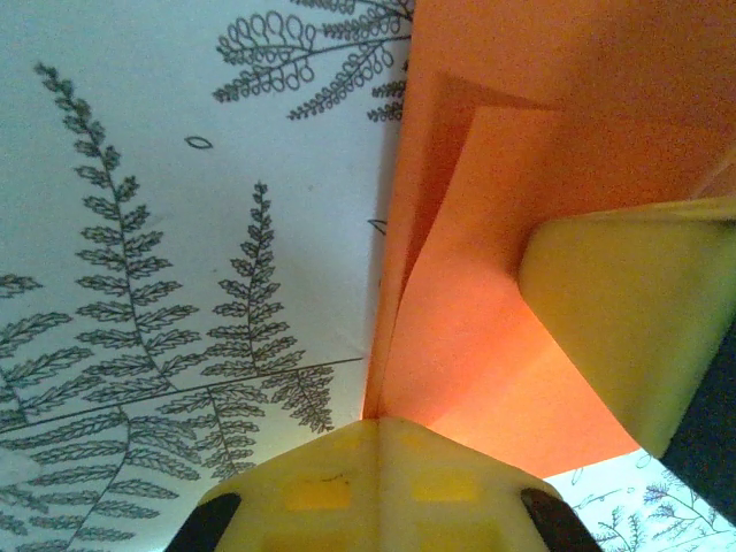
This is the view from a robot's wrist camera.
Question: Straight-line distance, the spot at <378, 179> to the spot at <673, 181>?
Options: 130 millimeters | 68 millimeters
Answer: 68 millimeters

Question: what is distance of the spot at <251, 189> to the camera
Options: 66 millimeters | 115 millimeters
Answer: 66 millimeters

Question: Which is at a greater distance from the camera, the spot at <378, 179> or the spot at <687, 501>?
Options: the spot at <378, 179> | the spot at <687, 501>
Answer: the spot at <687, 501>

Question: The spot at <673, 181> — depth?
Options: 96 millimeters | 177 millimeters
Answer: 96 millimeters

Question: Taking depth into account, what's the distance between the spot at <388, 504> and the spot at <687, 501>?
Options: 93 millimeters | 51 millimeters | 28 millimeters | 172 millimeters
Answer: 172 millimeters

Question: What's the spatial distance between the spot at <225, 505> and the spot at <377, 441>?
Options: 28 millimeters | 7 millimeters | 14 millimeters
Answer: 28 millimeters

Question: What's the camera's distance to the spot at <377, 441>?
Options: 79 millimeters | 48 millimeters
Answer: 79 millimeters

